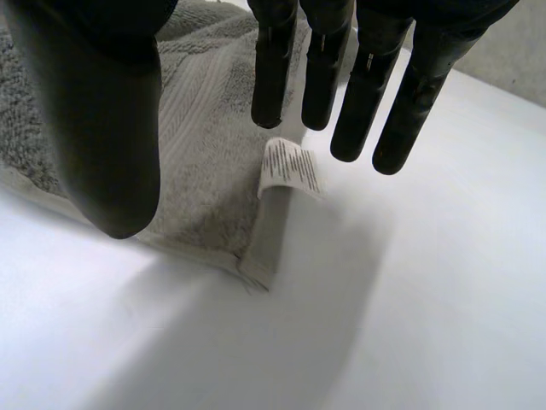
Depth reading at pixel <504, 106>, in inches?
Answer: 20.3 in
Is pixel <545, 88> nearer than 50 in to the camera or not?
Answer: yes
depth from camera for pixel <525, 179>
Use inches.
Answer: 15.2 in
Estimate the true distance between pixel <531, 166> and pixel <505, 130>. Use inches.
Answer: 3.1 in
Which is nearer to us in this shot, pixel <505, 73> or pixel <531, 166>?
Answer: pixel <531, 166>
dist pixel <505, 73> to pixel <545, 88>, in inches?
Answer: 2.5 in
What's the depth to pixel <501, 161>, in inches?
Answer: 15.9 in
